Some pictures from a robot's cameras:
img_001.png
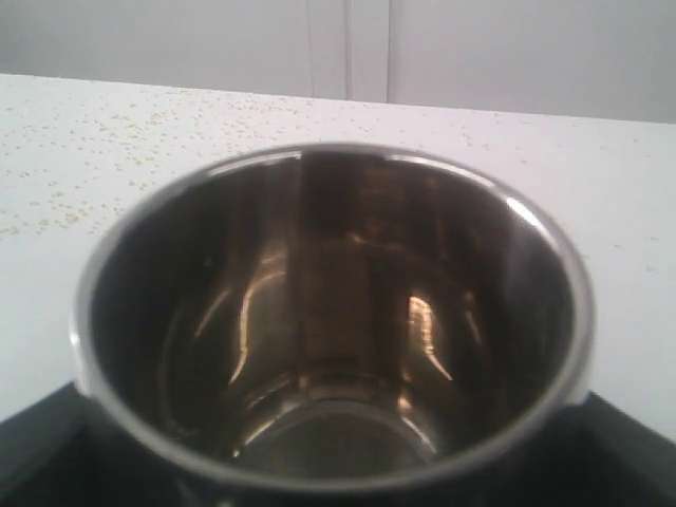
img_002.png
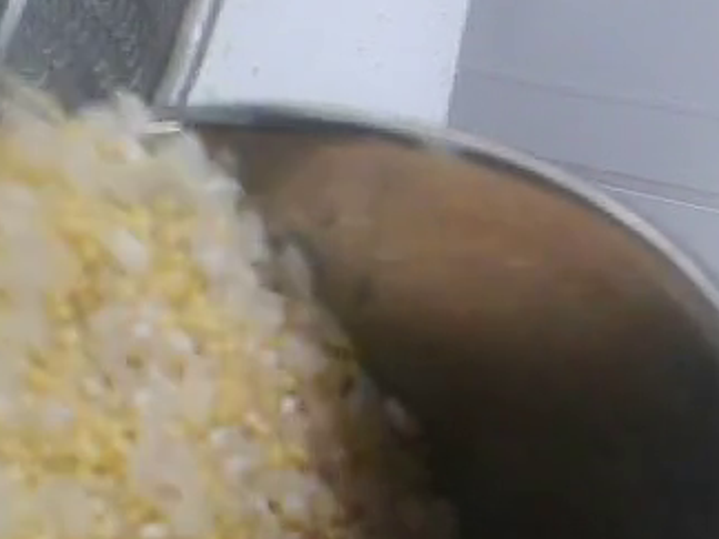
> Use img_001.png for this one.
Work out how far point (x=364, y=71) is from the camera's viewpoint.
About 795 mm
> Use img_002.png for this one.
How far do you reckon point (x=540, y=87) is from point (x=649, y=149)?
About 97 mm
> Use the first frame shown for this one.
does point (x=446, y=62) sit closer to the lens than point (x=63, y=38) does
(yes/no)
Yes
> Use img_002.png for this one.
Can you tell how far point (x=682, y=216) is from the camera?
About 862 mm
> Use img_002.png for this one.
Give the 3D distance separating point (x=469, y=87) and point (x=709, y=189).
About 203 mm
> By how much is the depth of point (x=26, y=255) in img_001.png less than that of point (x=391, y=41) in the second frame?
186 mm
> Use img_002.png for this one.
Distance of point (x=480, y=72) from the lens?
About 909 mm
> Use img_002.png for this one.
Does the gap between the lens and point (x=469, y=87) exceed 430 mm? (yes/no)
Yes
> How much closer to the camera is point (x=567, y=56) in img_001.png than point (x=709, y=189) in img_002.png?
152 mm
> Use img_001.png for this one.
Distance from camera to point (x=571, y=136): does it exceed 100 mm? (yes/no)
Yes
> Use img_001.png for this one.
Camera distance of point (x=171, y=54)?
About 880 mm
